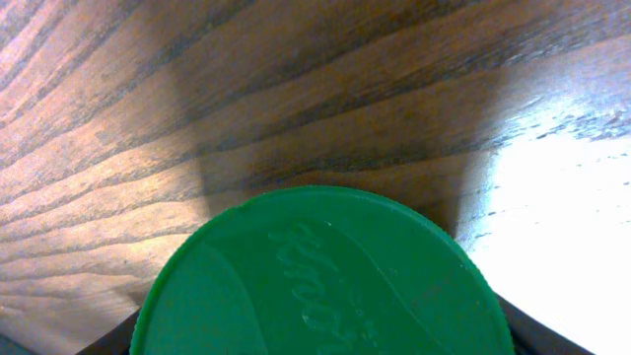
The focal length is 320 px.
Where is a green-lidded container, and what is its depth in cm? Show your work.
Pixel: (318, 272)
Endpoints: (162, 270), (477, 270)
Size in the image = 477 − 162 = 315 px
Actual size ≈ 6.0 cm
Distance = focal length × actual size / size in the image = 320 × 6.0 / 315 = 6.1 cm
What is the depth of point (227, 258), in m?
0.061
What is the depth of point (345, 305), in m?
0.057
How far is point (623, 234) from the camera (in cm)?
7.5
